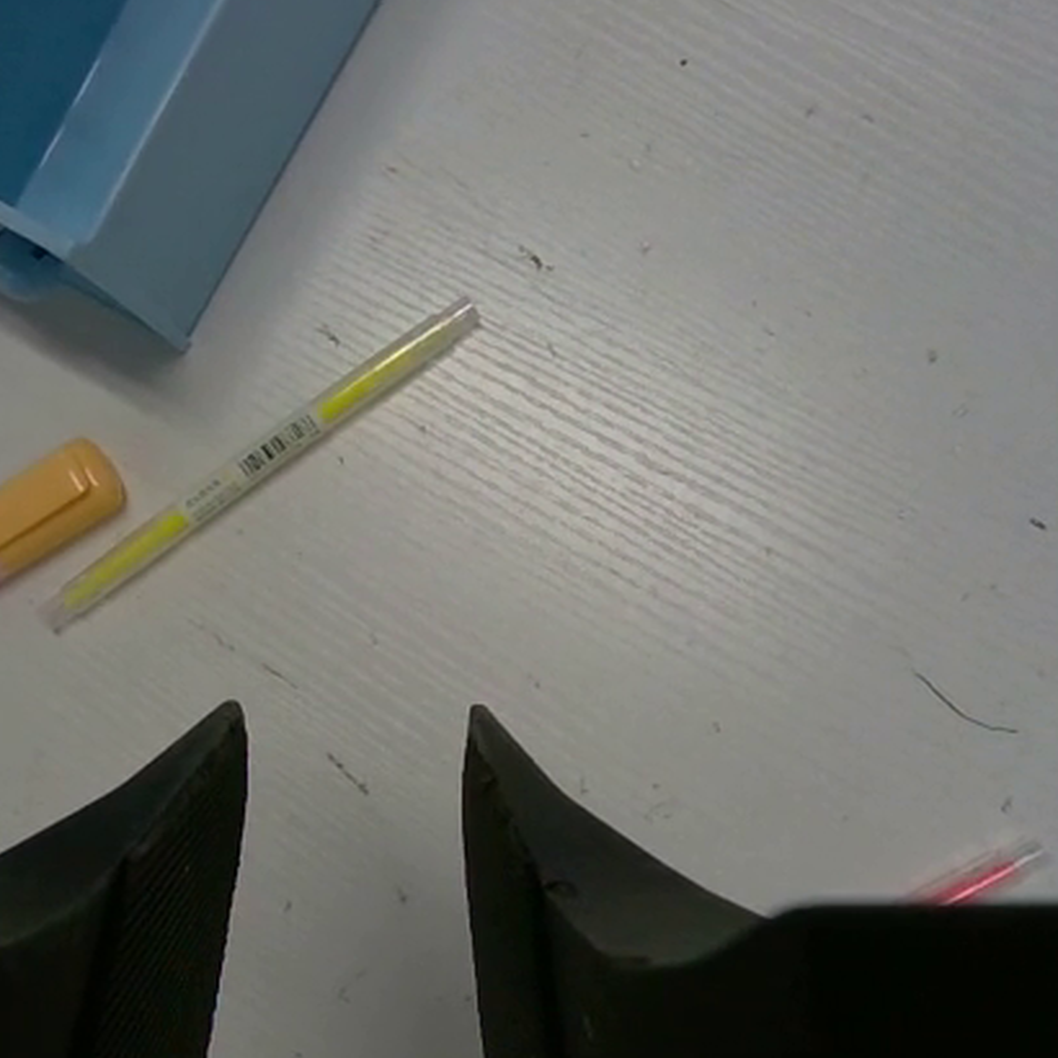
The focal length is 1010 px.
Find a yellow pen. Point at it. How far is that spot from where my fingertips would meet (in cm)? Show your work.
Where the fingertips would meet: pixel (352, 726), depth ≈ 14.9 cm
Yellow pen: pixel (437, 334), depth ≈ 28.6 cm
Forward = object depth − fingertip depth = 28.6 − 14.9 = 13.7 cm
Right of the fingertips ≈ 1.8 cm
Down from the fingertips ≈ -9.6 cm
Total distance = √(forward² + right² + down²) = √(13.7² + 1.8² + (-9.6)²) = 16.8 cm
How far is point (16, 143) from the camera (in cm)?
29.2
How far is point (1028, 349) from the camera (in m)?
0.263
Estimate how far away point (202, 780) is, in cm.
11.3
